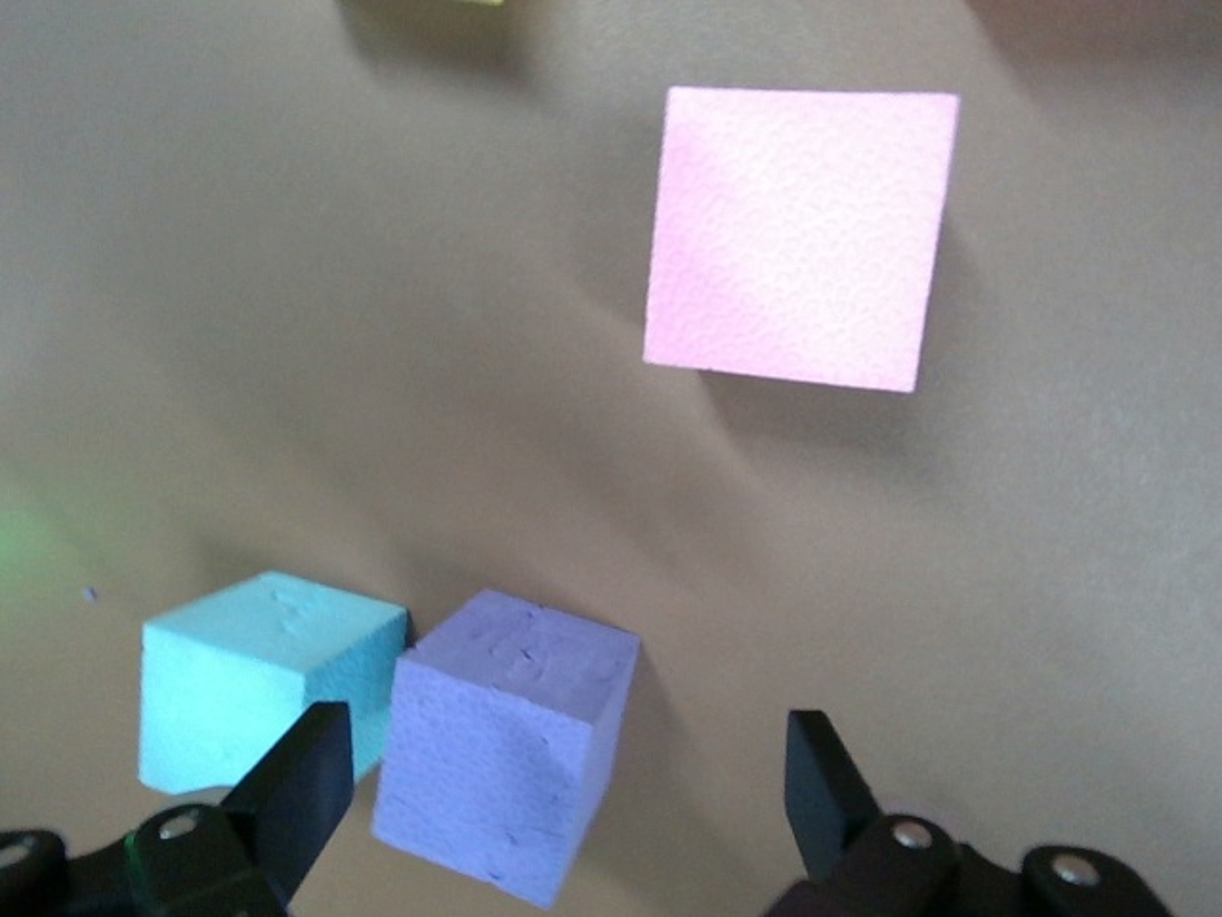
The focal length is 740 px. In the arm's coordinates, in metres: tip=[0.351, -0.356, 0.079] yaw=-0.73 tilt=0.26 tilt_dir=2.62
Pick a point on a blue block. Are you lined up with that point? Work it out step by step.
Blue block: pixel (506, 705)
Spot straight below the gripper: (653, 615)
Error right in the picture ~ -0.027 m
Error up in the picture ~ -0.007 m
Picture right, in the arm's axes = (cos(yaw), sin(yaw)) = (cos(-0.73), sin(-0.73)) = (0.745, -0.667)
Picture up, in the arm's axes = (-sin(yaw), cos(yaw)) = (0.667, 0.745)
Move = error right * picture right + error up * picture up = -0.027 * (0.745, -0.667) + (-0.007) * (0.667, 0.745) = (-0.025, 0.013) m
New position = tip + move = (0.351, -0.356) + (-0.025, 0.013) = (0.326, -0.343) m
Distance to move = sqrt((-0.025)**2 + 0.013**2) = 0.028 m
Lined up (within 0.02 m)? 0.028 >= 0.02, so no
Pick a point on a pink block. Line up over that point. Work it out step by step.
Pink block: pixel (799, 199)
Spot straight below the gripper: (653, 615)
Error right in the picture ~ 0.048 m
Error up in the picture ~ 0.116 m
Picture right, in the arm's axes = (cos(yaw), sin(yaw)) = (cos(-0.73), sin(-0.73)) = (0.745, -0.667)
Picture up, in the arm's axes = (-sin(yaw), cos(yaw)) = (0.667, 0.745)
Move = error right * picture right + error up * picture up = 0.048 * (0.745, -0.667) + 0.116 * (0.667, 0.745) = (0.113, 0.054) m
New position = tip + move = (0.351, -0.356) + (0.113, 0.054) = (0.464, -0.302) m
Distance to move = sqrt(0.113**2 + 0.054**2) = 0.125 m
Already lined up (within 0.02 m)? 0.125 >= 0.02, so no
